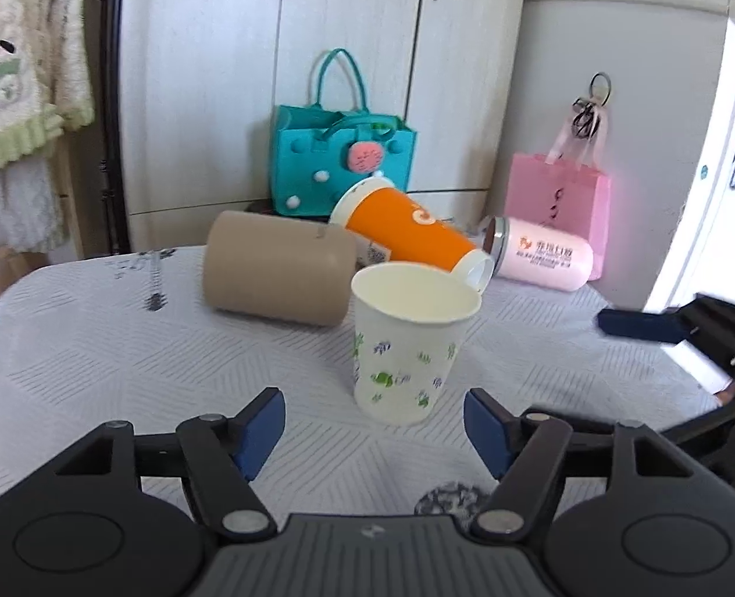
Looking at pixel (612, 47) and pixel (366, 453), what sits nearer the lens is pixel (366, 453).
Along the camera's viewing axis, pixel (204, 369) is 10.9 inches out.
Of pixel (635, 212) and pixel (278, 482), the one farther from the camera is pixel (635, 212).
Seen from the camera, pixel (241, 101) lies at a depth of 34.9 inches.
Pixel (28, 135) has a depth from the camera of 18.9 inches.
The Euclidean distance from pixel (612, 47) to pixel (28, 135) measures 48.0 inches.
